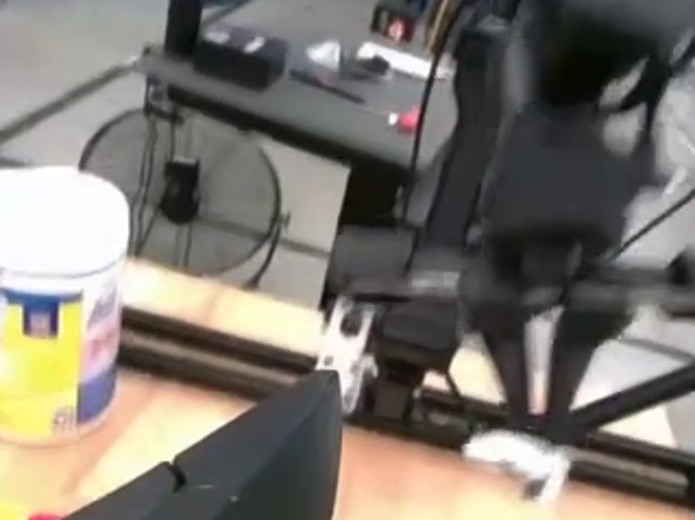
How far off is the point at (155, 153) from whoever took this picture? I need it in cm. 200.6 cm from the camera.
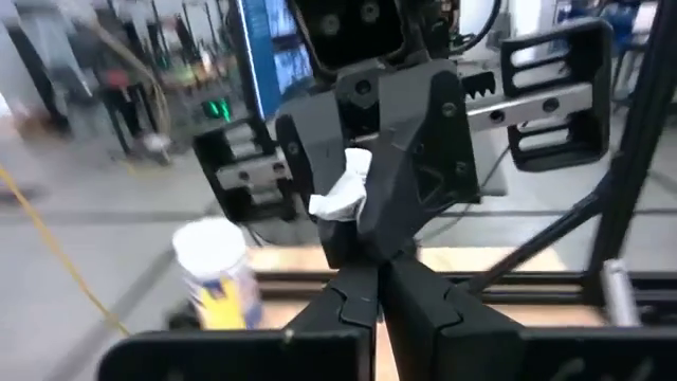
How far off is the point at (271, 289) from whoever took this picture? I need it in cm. 71.9 cm from the camera.
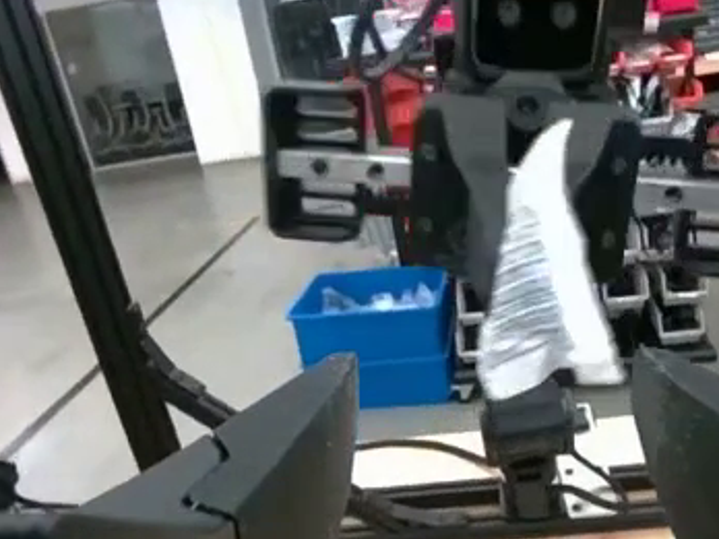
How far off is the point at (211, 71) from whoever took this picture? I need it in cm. 603.6 cm from the camera.
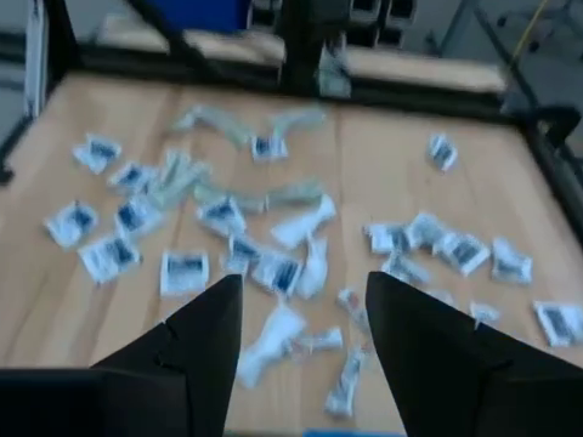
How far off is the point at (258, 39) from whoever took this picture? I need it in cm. 72.3 cm from the camera.
